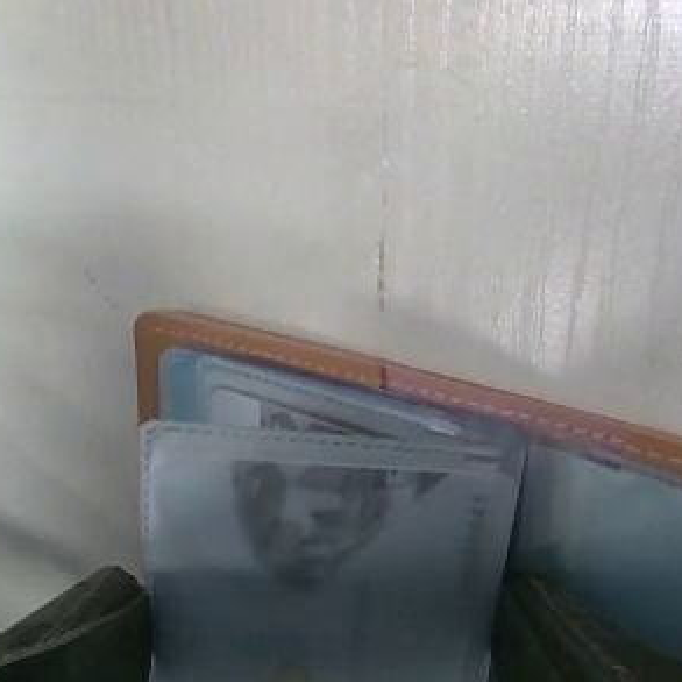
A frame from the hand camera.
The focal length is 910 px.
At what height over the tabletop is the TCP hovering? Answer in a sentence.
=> The tips are 22 mm up.
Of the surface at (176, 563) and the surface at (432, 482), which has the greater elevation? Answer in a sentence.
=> The surface at (176, 563) is higher.
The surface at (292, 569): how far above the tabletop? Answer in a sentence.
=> Its height is 31 mm.
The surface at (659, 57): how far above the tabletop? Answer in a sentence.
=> Its height is 0 mm.
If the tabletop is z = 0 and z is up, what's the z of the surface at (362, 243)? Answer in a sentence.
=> It's 0 mm up.
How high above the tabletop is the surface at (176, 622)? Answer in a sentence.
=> It's 42 mm up.
